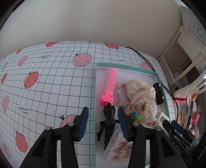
How far away from the viewer does point [164, 87] sit, in mm?
=> 256
At what distance from the camera does point [67, 95] appear, in mm?
=> 184
How far is point [108, 154] from me, looking through this camera, in mm?
=> 103
Distance, the shallow box at [97, 90] to the black toy car at [159, 95], in mm?
=> 191
i need the depth for the black toy car at [159, 95]
(Unit: mm)
=> 201
What's the camera's distance to the shallow box at [97, 90], in mm?
=> 201
